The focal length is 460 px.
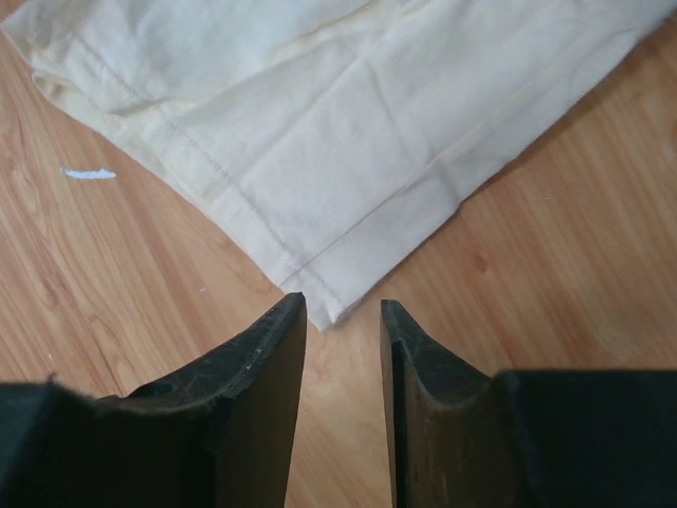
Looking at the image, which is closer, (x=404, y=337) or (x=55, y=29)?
(x=404, y=337)

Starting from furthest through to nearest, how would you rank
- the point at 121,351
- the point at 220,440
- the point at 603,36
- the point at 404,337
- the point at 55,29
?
the point at 121,351 → the point at 55,29 → the point at 603,36 → the point at 404,337 → the point at 220,440

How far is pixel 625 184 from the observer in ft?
0.606

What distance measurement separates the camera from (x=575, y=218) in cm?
19.0

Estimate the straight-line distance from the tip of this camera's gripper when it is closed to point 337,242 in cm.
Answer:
6.6

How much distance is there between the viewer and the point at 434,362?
3.43 inches

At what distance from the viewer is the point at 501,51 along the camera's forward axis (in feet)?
0.627

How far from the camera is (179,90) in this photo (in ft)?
0.717

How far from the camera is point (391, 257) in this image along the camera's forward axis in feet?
0.679

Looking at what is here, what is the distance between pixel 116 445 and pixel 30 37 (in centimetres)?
22.3

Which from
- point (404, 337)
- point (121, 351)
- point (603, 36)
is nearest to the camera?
point (404, 337)

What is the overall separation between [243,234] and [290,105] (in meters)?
0.065

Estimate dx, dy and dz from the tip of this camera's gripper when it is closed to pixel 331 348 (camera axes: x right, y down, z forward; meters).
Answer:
(-0.004, 0.028, 0.068)

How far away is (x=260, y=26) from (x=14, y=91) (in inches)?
5.47

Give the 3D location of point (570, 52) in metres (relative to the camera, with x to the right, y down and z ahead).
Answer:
(0.098, -0.085, 0.185)

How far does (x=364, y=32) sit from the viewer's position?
203 mm

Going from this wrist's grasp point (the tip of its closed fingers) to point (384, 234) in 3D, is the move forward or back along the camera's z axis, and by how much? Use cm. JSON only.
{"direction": "forward", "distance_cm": 5.8}

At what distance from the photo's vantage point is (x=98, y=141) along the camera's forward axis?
236 millimetres

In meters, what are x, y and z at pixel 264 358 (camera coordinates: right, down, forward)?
(-0.015, 0.021, 0.094)

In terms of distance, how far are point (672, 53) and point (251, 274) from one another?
20.7 centimetres

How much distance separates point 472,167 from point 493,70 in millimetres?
43

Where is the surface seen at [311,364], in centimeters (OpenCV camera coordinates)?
(-1.3, 5.3, 22.0)

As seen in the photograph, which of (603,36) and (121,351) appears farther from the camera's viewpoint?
(121,351)

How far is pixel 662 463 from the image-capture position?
2.9 centimetres

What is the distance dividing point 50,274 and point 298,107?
16.0 cm

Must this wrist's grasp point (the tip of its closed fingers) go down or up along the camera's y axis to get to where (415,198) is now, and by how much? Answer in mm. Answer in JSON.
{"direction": "up", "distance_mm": 42}

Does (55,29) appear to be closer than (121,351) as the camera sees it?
Yes
